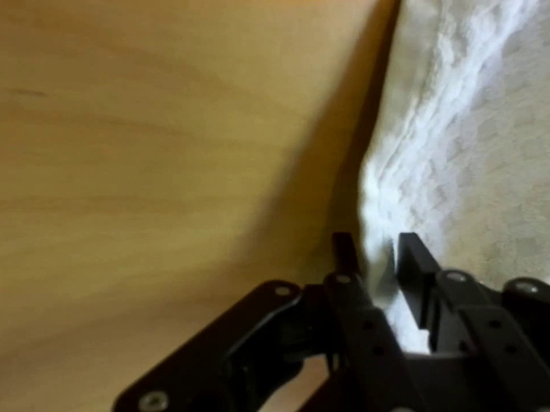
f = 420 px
Q: Estimate the distance between the camera and the spot at pixel (286, 190). (in inches)
A: Approximately 6.0 inches
Q: Depth of the spot at pixel (127, 70) from the viewer, in inches?
A: Approximately 4.3 inches
Q: Depth to the spot at pixel (197, 282), please. (in inches)
A: Approximately 5.9 inches
Q: Give an estimate of the distance between the spot at pixel (84, 61) and the spot at pixel (206, 341). (in inches)
A: Approximately 2.9 inches
Q: what depth is the spot at pixel (206, 341) at
(in inches)
A: Approximately 3.9 inches
Q: Judging from the image, how far is the spot at pixel (120, 113) from the spot at pixel (286, 190), in inches?
A: Approximately 2.4 inches
Q: Find the depth of the spot at pixel (84, 61). (in inches)
A: Approximately 4.1 inches
